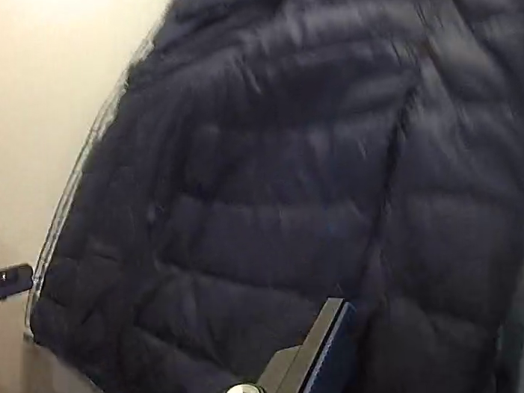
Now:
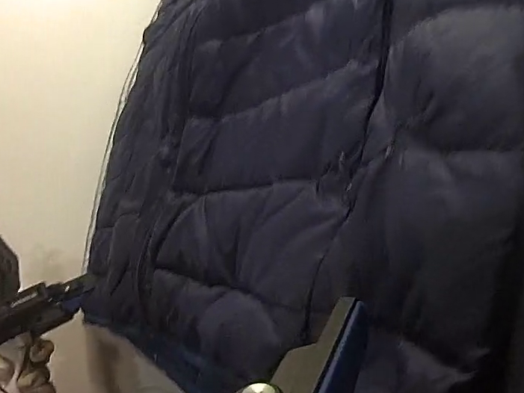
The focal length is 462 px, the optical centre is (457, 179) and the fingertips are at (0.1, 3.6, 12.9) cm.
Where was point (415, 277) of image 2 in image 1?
out of view
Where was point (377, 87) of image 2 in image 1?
[373, 232]
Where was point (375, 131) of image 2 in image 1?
[371, 277]
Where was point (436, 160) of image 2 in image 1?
[422, 317]
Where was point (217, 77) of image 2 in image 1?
[214, 164]
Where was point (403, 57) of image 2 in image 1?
[401, 224]
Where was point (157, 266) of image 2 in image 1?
[139, 326]
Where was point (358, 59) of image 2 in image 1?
[358, 203]
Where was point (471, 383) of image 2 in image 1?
out of view
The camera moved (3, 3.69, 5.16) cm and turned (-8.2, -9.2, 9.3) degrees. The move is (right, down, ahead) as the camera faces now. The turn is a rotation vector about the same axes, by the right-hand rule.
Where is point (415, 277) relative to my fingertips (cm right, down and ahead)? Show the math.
Match in image 1: out of view, so can't triangulate
Depth ≈ 13.3 cm
Right of the camera = (x − centre x) × depth ÷ focal length = (415 − 457) × 13.3 ÷ 462 = -1.2 cm
Down from the camera = (y − centre y) × depth ÷ focal length = (277 − 179) × 13.3 ÷ 462 = 2.8 cm
From the fingertips = (right, down, depth) − fingertips = (-1.2, 2.8, 13.3) − (0.1, 3.6, 12.9) = (-1.3, -0.8, 0.4) cm
Between the fingers? maybe
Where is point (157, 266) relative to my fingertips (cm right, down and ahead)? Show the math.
Match in image 1: (139, 326)
Lens distortion: too large to triangulate
Depth ≈ 25.3 cm
Right of the camera ≈ -19.7 cm
Down from the camera ≈ 5.7 cm
From the fingertips = (right, down, depth) − fingertips = (-19.7, 5.7, 25.3) − (0.1, 3.6, 12.9) = (-19.8, 2.1, 12.4) cm
Between the fingers? no
